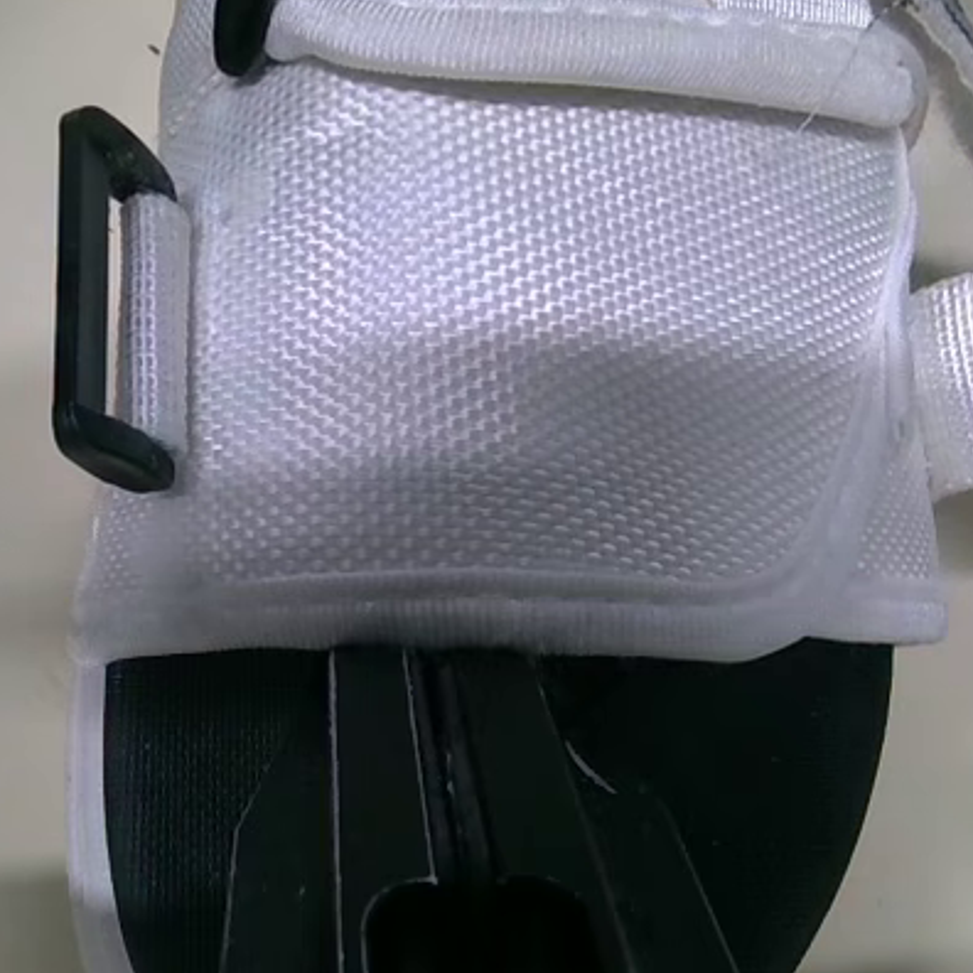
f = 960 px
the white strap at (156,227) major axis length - 2.3 cm
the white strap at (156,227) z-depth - 9.1 cm
